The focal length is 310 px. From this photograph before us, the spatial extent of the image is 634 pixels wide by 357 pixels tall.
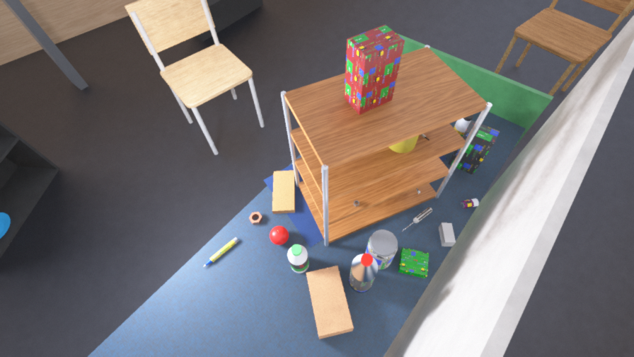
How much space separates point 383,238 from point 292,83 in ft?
6.213

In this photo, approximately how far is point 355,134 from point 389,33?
21.5 cm

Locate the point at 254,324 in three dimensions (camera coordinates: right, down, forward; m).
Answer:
(-0.179, 0.417, 0.896)

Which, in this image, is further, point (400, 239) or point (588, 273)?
point (588, 273)

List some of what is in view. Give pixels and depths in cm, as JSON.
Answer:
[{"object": "box", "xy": [329, 302], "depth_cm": 86.8}, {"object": "jar", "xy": [382, 247], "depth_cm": 87.6}, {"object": "marker", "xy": [222, 251], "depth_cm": 100.3}, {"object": "battery", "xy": [469, 203], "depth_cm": 105.4}]

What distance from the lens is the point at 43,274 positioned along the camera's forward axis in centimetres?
172.1

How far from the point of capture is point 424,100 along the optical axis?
750 millimetres

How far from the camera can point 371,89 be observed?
684mm

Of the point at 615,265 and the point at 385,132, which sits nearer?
the point at 385,132

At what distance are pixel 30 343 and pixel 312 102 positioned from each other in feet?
6.151

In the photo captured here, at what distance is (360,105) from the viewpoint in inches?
27.74

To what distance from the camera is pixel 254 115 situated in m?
2.323

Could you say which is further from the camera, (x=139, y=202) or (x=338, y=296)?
(x=139, y=202)

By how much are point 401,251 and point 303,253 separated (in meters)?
0.311

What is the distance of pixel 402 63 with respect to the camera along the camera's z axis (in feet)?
2.715

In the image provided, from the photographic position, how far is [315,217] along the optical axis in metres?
1.054

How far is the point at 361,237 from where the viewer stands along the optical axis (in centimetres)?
102.8

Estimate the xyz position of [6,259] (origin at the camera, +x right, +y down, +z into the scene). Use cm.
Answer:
(-175.9, 45.8, 177.5)
